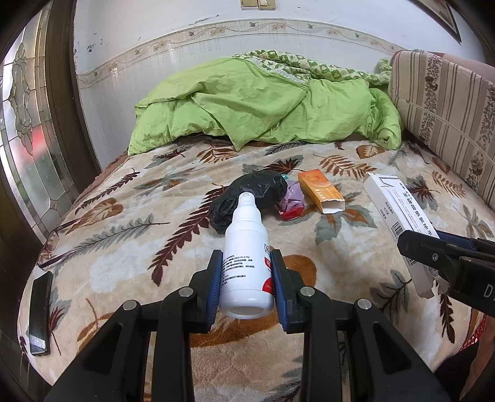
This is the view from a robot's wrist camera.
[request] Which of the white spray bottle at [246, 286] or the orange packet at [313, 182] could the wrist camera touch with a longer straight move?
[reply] the orange packet
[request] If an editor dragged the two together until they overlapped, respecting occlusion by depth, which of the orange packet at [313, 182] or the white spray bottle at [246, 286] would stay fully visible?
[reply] the white spray bottle
